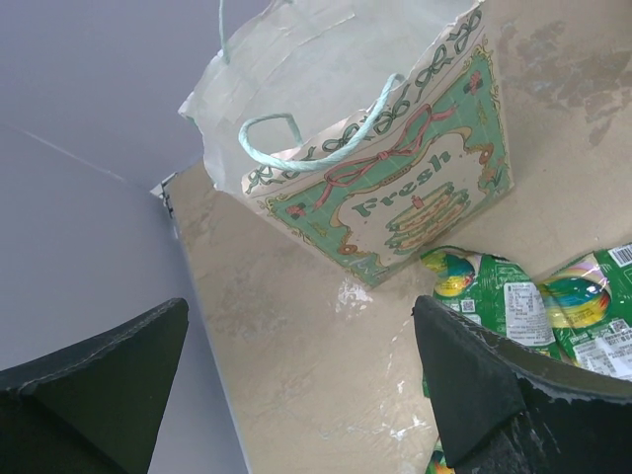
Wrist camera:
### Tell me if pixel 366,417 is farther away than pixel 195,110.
Yes

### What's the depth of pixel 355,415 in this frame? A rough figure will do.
438 millimeters

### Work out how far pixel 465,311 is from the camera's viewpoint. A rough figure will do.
376 millimeters

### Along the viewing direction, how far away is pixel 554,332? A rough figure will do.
371 millimeters

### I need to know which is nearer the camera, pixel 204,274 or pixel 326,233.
Pixel 326,233

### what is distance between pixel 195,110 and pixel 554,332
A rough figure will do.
394 millimeters

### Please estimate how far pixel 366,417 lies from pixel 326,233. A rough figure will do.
233 millimeters

